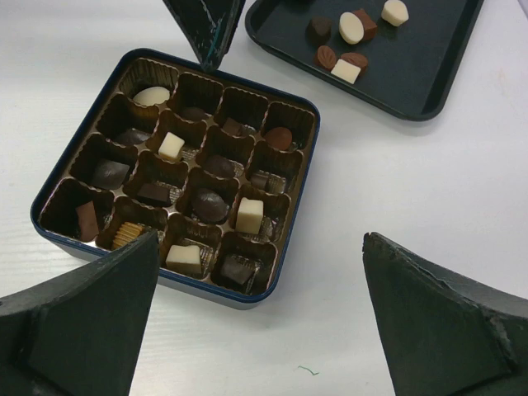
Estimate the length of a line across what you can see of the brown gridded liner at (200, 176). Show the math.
Real span ≈ 17.7 cm
Edge pixels: (84, 138), (295, 207)
Span in pixels = √((295 − 84)² + (207 − 138)²) = 222 px
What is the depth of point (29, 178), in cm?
31.6
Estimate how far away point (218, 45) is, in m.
0.27
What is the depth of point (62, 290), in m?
0.09
